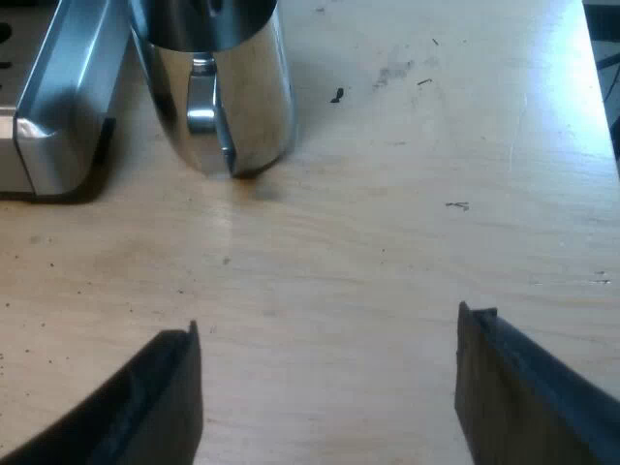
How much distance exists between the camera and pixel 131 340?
295 mm

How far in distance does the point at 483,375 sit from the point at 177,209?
10.04 inches

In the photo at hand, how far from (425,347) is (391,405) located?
0.110ft

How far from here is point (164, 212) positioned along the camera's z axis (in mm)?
333

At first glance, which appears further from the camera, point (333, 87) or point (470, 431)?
point (333, 87)

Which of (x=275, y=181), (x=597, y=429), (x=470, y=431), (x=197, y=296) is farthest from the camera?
(x=275, y=181)

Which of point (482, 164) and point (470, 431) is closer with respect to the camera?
point (470, 431)

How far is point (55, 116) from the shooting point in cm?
30.1

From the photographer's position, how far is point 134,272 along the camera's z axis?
0.314 meters

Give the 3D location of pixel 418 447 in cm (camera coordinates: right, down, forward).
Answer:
(4.5, 9.1, 26.5)

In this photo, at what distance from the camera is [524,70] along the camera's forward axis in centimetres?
38.1

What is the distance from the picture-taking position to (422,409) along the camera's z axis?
0.897ft

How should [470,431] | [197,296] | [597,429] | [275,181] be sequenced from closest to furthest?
1. [597,429]
2. [470,431]
3. [197,296]
4. [275,181]

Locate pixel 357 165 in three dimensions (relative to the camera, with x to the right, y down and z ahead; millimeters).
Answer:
(23, -46, 346)

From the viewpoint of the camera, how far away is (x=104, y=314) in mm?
302

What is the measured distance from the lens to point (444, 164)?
13.57 inches

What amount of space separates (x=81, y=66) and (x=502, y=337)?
292 mm

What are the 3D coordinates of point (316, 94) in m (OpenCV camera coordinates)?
(-0.002, -0.094, 0.375)

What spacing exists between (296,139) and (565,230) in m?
0.160

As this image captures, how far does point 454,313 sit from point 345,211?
0.269ft

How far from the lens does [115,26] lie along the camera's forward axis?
0.353 m

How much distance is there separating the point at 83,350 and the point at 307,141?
0.556 ft
